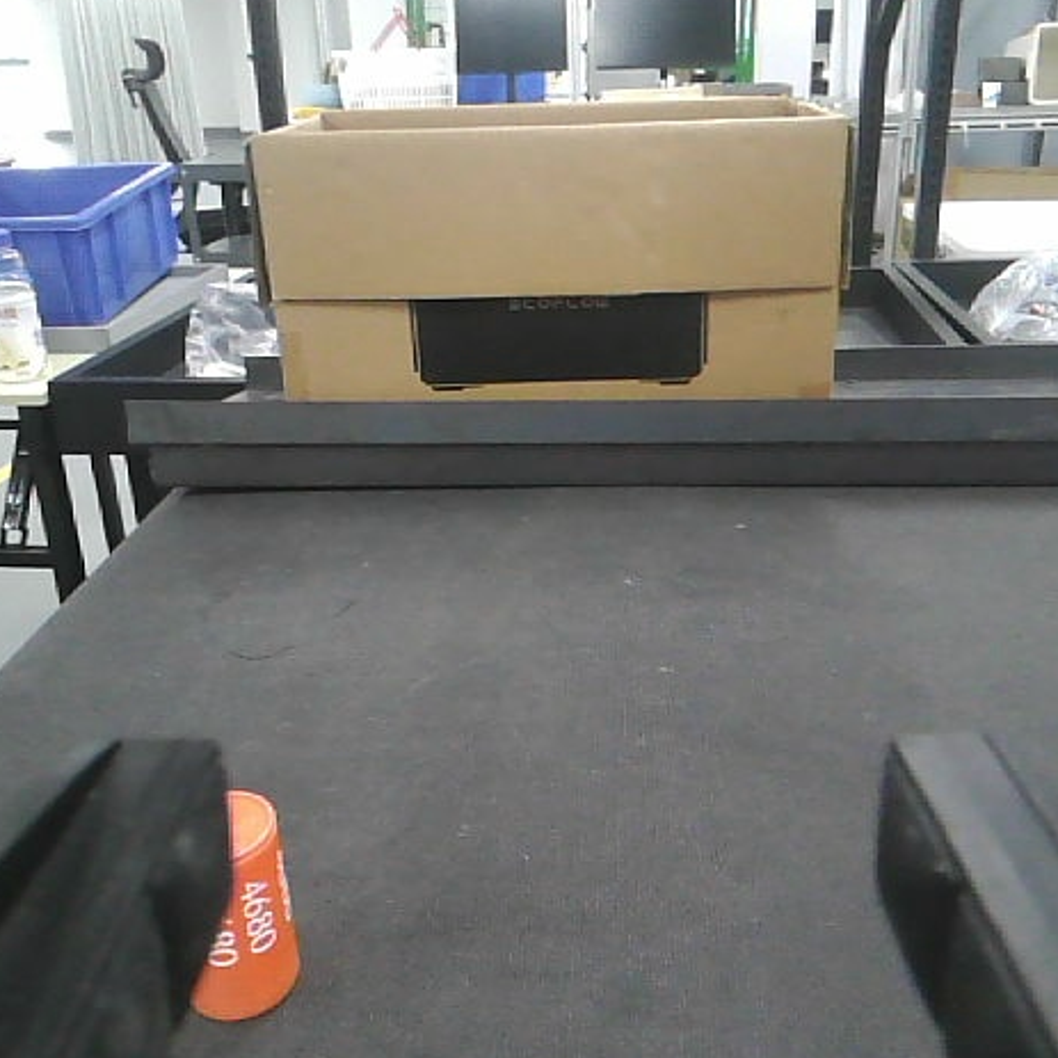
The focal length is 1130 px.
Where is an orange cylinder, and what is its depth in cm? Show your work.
Pixel: (250, 917)
Edges: (240, 1019), (276, 810)
Span in the image = √((276 − 240)² + (1019 − 810)²) = 212 px
Real span ≈ 8.2 cm
Depth = focal length × real span / span in the image = 1130 × 8.2 / 212 = 43.7 cm
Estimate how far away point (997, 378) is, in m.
1.059
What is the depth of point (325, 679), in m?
0.672
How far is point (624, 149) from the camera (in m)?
0.841
